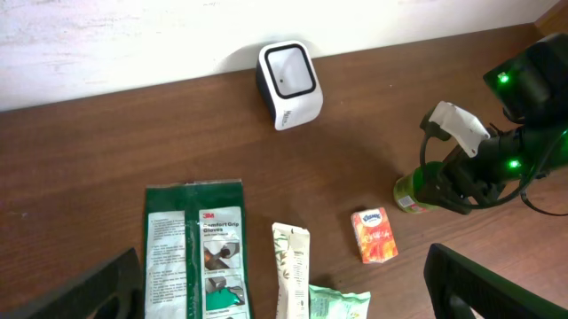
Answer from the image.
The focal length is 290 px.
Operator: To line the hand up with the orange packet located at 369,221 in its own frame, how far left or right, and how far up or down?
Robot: 0.132 m right, then 0.211 m down
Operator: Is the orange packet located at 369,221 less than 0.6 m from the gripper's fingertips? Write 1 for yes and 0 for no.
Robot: 1
